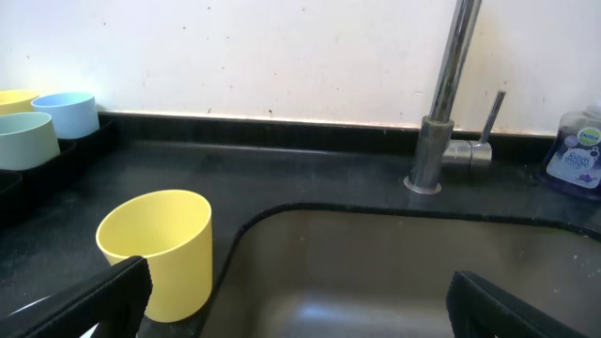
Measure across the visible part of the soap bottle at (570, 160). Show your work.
Real span ≈ 10.6 cm
Endpoints: (570, 113), (570, 193)
Apparent span = 193 - 113 = 80 px
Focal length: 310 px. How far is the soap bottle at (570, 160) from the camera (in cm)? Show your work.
Distance from the camera = focal length · real span / apparent span = 310 · 10.6 / 80 = 41.1 cm
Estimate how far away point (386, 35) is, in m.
0.424
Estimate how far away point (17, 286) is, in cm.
27.2
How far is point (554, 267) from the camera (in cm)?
31.0
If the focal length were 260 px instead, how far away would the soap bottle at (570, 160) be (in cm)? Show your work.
Distance from the camera = focal length · real span / apparent span = 260 · 10.6 / 80 = 34.5 cm
